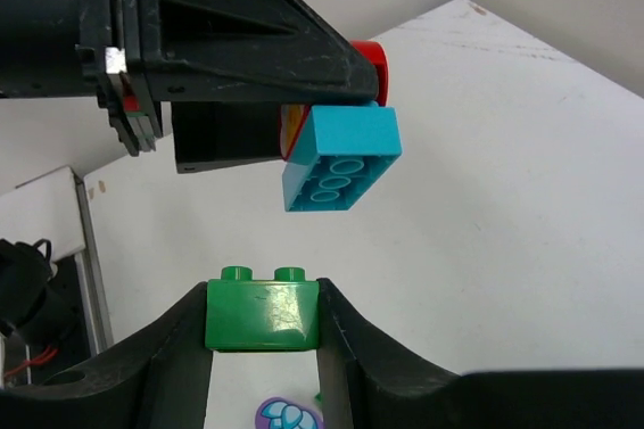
d(the green lego at <253, 314>, the teal lego at <346, 146>): 72 millimetres
the green lego at <253, 314> len: 31 millimetres
breadth of the green lego at <253, 314>: 19 millimetres
